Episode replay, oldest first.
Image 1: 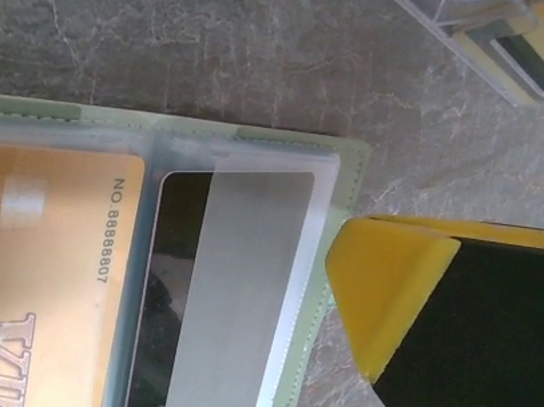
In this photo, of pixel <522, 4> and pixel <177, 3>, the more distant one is pixel <522, 4>.
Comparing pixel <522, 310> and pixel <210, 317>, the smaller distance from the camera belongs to pixel <522, 310>.
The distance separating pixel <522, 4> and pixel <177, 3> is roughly 11.4 cm.
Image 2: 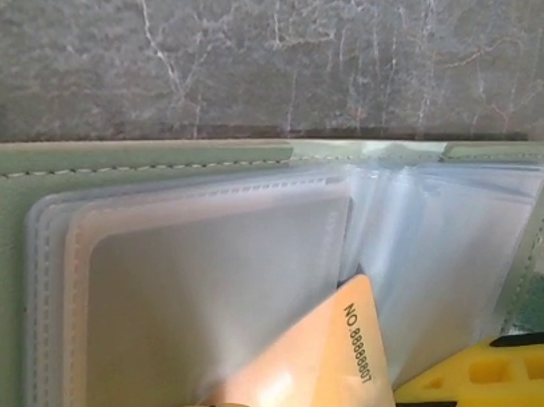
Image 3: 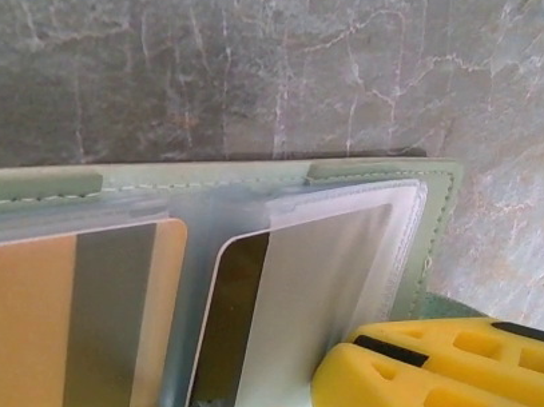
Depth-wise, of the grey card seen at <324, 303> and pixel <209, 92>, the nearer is pixel <209, 92>.
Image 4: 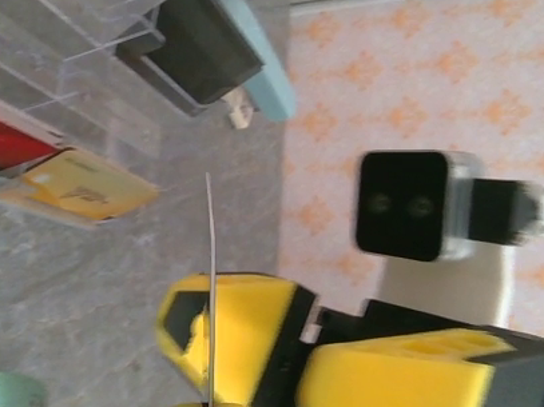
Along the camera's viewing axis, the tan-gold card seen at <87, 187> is 28.8 cm out.
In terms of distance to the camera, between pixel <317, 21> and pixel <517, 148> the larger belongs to pixel <317, 21>.
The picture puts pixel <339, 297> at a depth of 74.3 cm.
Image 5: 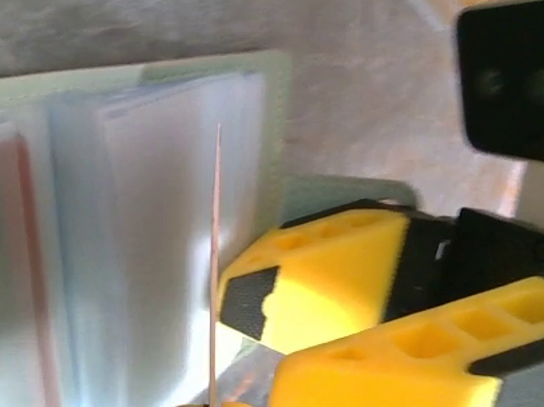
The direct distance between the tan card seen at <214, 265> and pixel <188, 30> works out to 5.9 cm.
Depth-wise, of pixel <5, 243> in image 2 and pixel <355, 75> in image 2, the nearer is pixel <5, 243> in image 2.
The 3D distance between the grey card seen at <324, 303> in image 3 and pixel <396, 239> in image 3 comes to 2.8 cm.
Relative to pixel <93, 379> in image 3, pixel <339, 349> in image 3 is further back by 4.3 cm.
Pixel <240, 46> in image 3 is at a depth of 8.1 cm.
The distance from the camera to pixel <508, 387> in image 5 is 9.2 cm.
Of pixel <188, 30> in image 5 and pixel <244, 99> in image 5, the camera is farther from pixel <244, 99> in image 5.
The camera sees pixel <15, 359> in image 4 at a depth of 28.1 cm.
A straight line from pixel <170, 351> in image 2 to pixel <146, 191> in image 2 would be 2.7 cm long.
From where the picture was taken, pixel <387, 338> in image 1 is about 11.0 cm away.
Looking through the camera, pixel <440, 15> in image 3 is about 11.8 cm away.
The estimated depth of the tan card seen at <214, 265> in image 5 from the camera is 13.8 cm.
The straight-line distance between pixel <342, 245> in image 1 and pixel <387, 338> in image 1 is 3.0 cm.
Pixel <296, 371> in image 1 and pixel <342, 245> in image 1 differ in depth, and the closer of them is pixel <342, 245> in image 1.
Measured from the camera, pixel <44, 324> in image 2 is 6.9 cm away.
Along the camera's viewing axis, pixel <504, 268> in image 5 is 15.7 cm out.
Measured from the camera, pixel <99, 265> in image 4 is 35.6 cm away.
